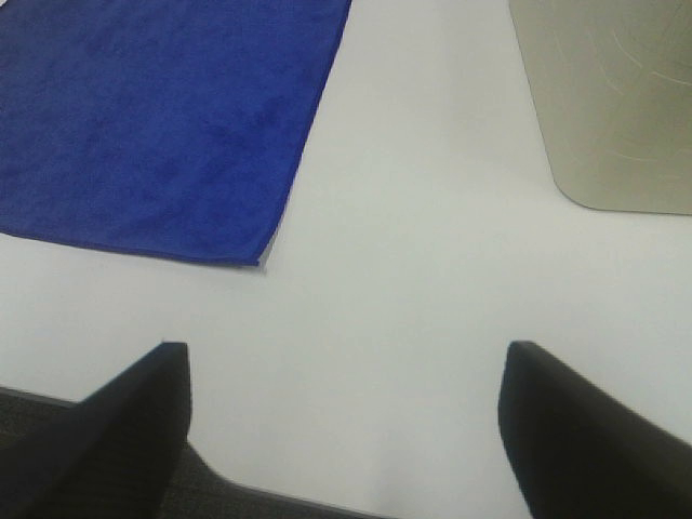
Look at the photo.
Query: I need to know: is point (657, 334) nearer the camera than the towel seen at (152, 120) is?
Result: yes
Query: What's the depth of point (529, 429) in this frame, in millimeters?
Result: Approximately 111 mm.
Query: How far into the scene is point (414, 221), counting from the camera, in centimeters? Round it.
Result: That's 42 cm.
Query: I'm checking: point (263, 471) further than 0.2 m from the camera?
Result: yes
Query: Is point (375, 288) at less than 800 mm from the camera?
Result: yes
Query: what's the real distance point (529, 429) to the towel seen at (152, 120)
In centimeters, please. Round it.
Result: ~40 cm
